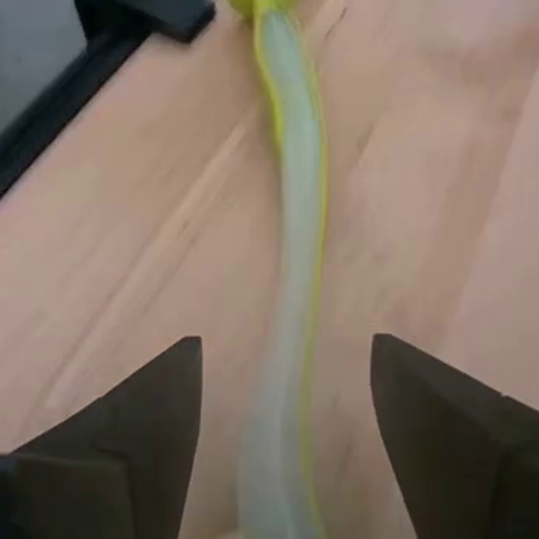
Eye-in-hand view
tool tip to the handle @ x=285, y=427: 2.8 centimeters.
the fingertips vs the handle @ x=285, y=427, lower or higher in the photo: Higher.
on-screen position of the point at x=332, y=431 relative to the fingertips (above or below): Below.
